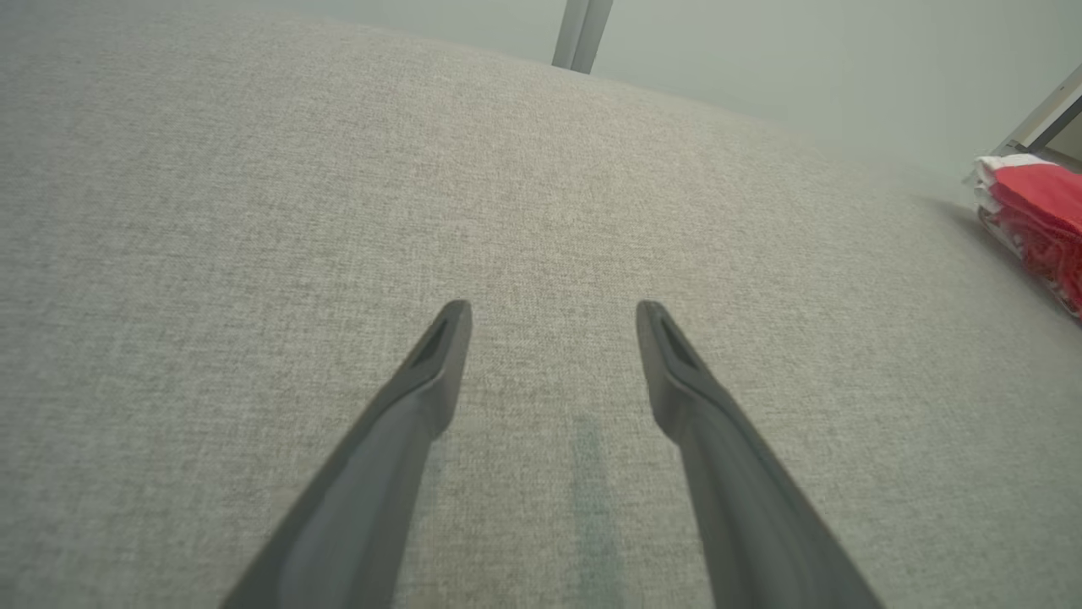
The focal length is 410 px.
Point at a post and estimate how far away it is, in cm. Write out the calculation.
Position in the image: (580, 33)
Opposite edges: (559, 27), (601, 38)
Size in the image = √((601 − 559)² + (38 − 27)²) = 43 px
True size ≈ 6.9 cm
Distance = focal length × true size / size in the image = 410 × 6.9 / 43 = 65.8 cm
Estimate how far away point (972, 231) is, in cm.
34.1
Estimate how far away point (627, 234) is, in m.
0.196
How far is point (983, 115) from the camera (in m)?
0.801
